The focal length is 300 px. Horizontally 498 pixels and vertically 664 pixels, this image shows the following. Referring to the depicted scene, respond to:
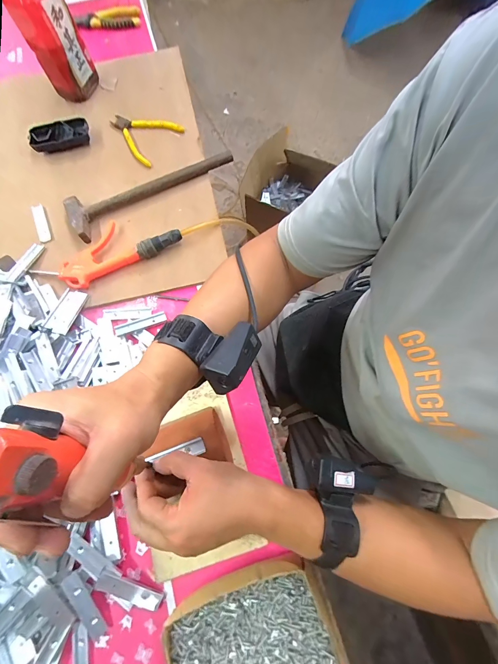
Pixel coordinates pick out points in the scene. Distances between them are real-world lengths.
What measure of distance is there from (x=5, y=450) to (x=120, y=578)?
33.2cm

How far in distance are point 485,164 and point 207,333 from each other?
0.787ft

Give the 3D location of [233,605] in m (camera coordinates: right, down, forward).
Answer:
(-0.017, 0.303, 0.329)

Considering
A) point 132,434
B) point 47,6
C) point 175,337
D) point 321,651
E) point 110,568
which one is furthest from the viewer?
point 47,6

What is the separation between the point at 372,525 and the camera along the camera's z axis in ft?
0.987

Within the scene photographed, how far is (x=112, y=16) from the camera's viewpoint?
655 millimetres

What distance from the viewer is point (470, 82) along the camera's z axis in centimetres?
18.3

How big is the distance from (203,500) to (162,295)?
0.319 metres

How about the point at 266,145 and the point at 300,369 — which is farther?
the point at 266,145

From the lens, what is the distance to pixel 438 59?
19.9cm

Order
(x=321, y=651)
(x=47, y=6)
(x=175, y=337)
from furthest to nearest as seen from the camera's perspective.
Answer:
(x=47, y=6)
(x=321, y=651)
(x=175, y=337)

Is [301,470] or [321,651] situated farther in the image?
[301,470]

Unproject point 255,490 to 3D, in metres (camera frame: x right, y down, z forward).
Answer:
(0.006, 0.155, 0.290)

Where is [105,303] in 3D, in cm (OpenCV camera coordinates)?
(-23.3, -4.7, 48.4)

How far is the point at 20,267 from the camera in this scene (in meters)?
0.491

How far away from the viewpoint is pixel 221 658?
0.320 m

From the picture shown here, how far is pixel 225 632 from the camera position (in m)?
0.326

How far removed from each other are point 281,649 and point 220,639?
67 millimetres

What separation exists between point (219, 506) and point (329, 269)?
0.267m

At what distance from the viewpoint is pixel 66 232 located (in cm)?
51.7

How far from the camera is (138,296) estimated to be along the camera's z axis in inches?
19.21

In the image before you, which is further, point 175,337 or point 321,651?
point 321,651

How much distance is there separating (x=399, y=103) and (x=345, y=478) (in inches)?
13.28
